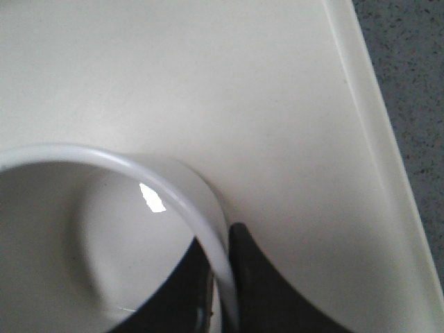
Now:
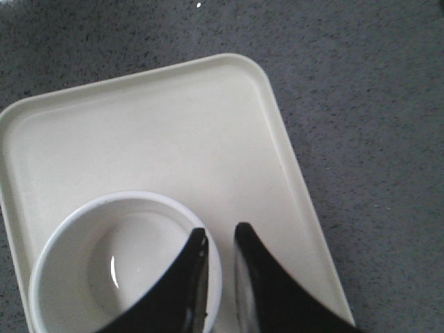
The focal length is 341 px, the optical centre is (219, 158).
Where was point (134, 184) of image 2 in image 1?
[122, 109]
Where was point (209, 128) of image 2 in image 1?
[235, 21]
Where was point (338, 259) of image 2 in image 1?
[424, 219]
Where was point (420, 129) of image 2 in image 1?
out of view
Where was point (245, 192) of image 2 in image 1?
[289, 121]
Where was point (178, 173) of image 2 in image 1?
[188, 91]
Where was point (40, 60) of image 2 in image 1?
out of view
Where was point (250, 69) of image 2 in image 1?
out of view
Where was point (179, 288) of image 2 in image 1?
on the gripper
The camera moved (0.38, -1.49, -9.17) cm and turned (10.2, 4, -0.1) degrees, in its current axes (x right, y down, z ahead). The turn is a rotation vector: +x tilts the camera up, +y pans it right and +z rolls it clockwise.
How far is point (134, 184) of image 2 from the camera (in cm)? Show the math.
In image 1: (122, 109)
Lens distortion: small
With the camera's turn undone = (122, 109) rotated by (-10.2, -4, 0.1) degrees = (97, 169)
Shift in x = 97 − 134 = -37 px
Pixels from centre = 97 − 219 = -122 px
Depth = (focal length × move right − pixels from centre × move ahead) ÷ shift = (341 × 0.38 − (-122) × (-9.17)) ÷ (-37) = (129.58 − 1118.74) ÷ (-37) = -989.16 ÷ (-37) = 26.7 cm
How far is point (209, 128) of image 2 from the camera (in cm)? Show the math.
In image 1: (235, 21)
Lens distortion: small
With the camera's turn undone = (235, 21) rotated by (-10.2, -4, 0.1) degrees = (211, 88)
Shift in y = 88 − 128 = -40 px
Pixels from centre = 88 − 158 = -70 px
Depth = (focal length × move down − pixels from centre × move ahead) ÷ shift = (341 × (-1.49) − (-70) × (-9.17)) ÷ (-40) = (-508.09 − 641.9) ÷ (-40) = -1149.99 ÷ (-40) = 28.7 cm
